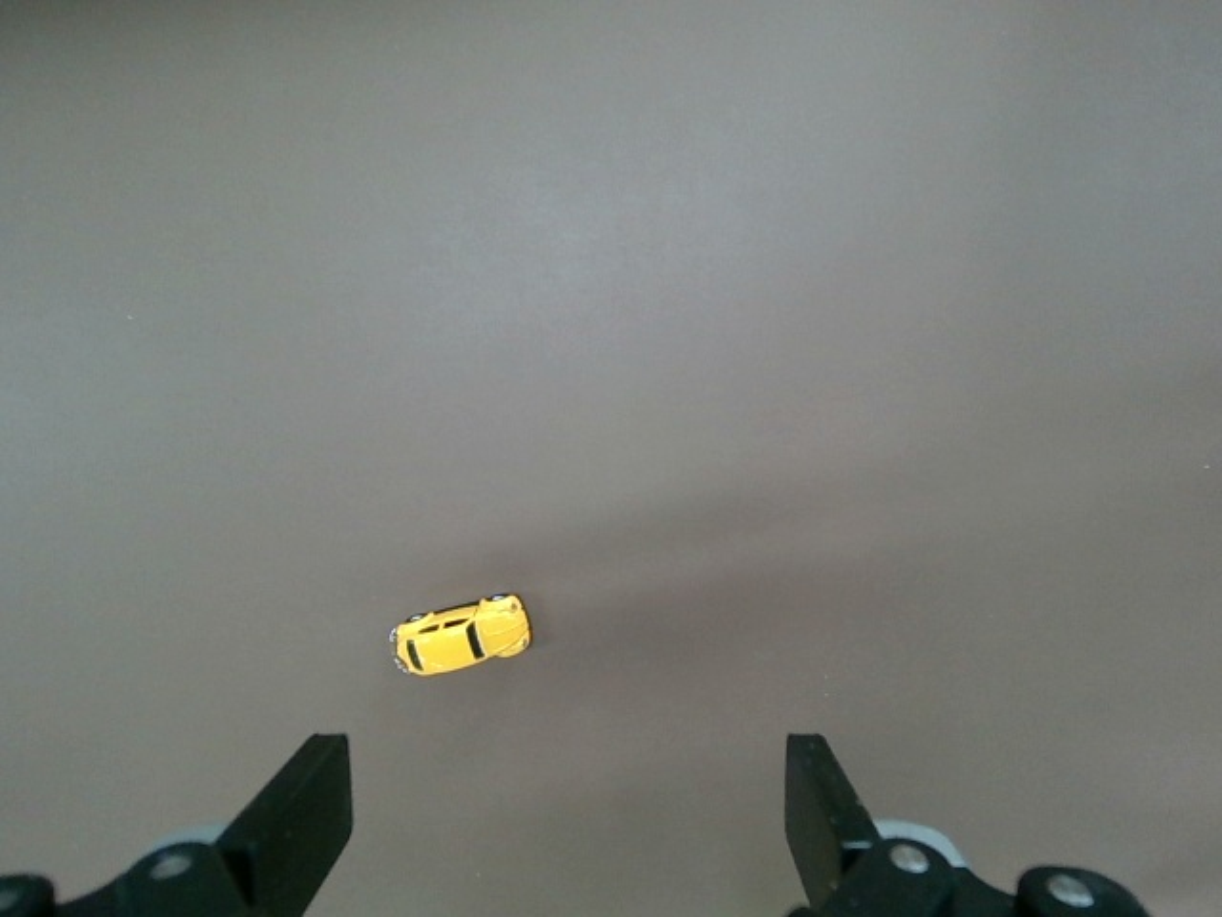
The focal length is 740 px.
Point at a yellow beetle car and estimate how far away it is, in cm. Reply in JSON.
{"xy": [461, 635], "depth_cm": 57.0}
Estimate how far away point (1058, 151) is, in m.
0.538
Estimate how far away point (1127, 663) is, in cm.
60.3
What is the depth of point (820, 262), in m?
0.552
